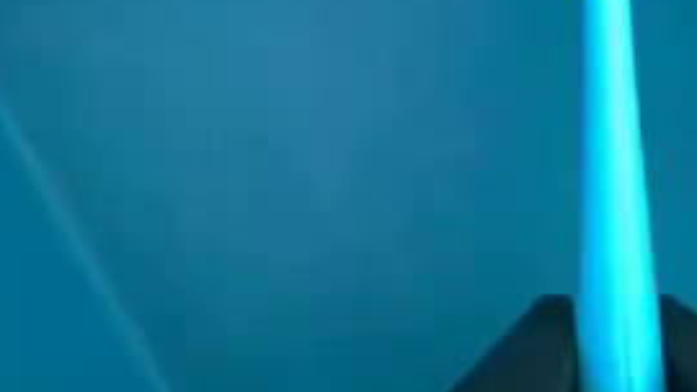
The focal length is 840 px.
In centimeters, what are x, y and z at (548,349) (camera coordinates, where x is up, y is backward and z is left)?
(-1.6, -8.4, -2.1)

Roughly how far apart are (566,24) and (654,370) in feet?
0.312

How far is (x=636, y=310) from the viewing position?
0.082 metres

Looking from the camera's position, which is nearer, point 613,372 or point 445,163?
point 613,372

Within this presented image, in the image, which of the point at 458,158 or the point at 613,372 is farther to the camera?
the point at 458,158

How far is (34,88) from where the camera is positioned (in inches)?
6.11

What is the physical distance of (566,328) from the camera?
9.0 centimetres

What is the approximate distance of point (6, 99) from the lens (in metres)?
0.155

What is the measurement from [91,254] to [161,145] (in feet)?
0.069

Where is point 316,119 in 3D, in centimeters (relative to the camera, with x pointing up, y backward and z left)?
(1.4, -15.4, 0.5)

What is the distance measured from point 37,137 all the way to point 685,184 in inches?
4.54

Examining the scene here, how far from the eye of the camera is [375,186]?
0.496ft

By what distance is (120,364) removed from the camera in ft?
0.466

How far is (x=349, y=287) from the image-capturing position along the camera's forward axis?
0.147 m

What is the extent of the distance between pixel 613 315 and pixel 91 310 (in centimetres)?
9.2

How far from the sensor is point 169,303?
0.147 meters

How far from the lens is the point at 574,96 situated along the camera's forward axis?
0.155 metres

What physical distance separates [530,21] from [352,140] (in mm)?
42

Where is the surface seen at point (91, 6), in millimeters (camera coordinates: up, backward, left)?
(34, -159, 44)
